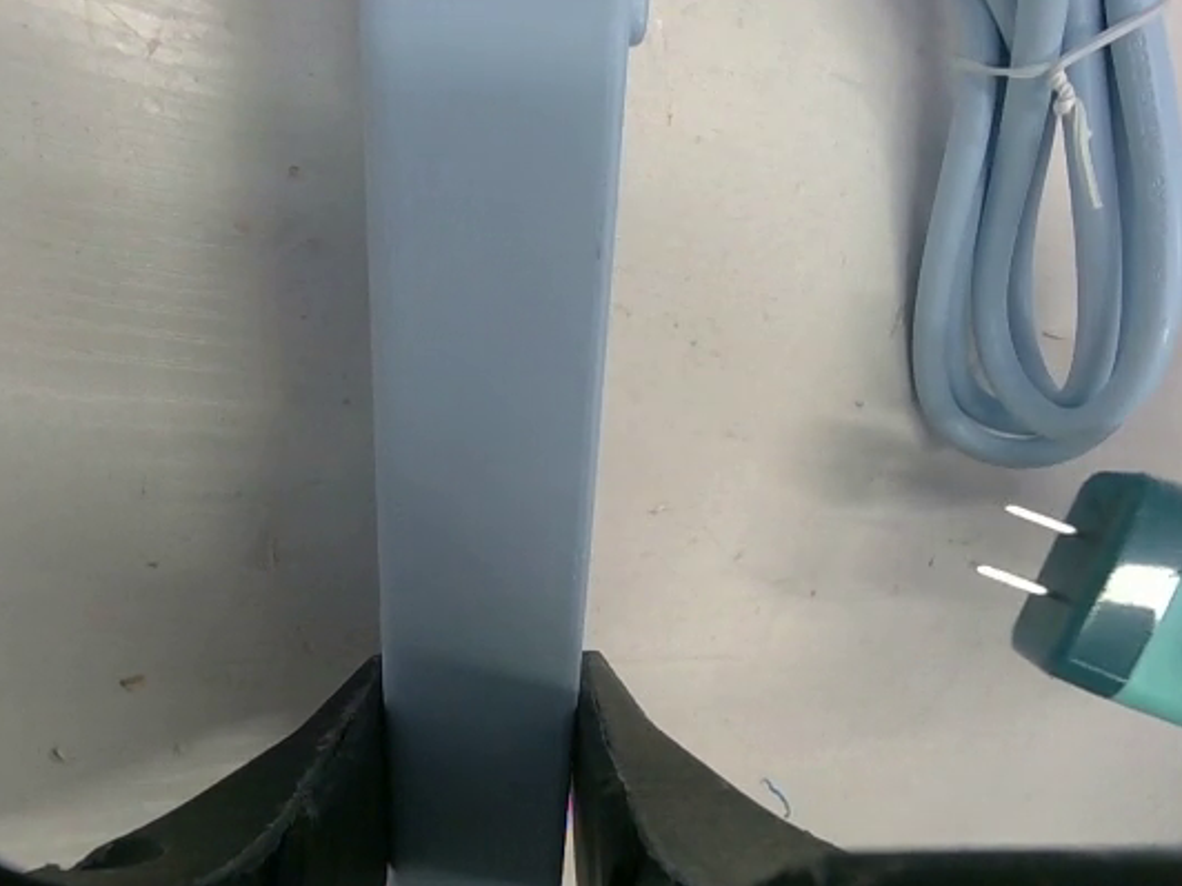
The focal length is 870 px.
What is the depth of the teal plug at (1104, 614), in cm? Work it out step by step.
Real size ≈ 4.1 cm
Edge pixels: (1104, 474), (1104, 696)
Size in pixels = 696 − 474 = 222 px
Depth = focal length × real size / size in pixels = 870 × 4.1 / 222 = 16.1 cm
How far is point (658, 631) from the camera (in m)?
0.186
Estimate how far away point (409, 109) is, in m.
0.084
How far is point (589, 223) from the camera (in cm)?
8.9
